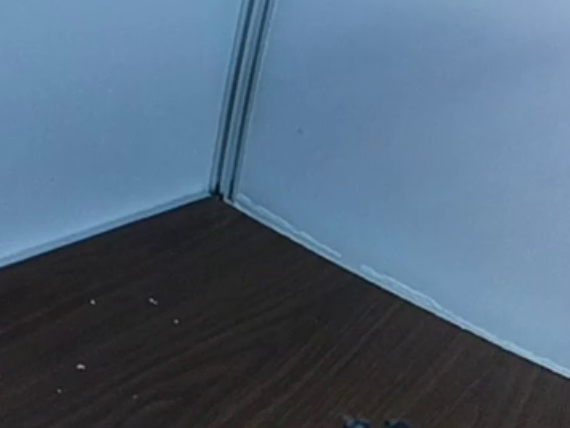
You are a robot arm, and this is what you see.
I'm wondering how far point (x=423, y=245) is from point (x=308, y=195). (in centimeters) Answer in a sentence.
Answer: The distance from point (x=308, y=195) to point (x=423, y=245) is 17 cm.
Find out if point (x=40, y=19) is farther than 30 cm from the camera
Answer: Yes
Quick one: depth of point (x=393, y=134)? (in centimeters) Answer in a sentence.
Answer: The estimated depth of point (x=393, y=134) from the camera is 61 cm.
What is the distance between the camera and point (x=395, y=43)? (in centimeters) Answer in a sentence.
Answer: The distance between the lens and point (x=395, y=43) is 58 cm.
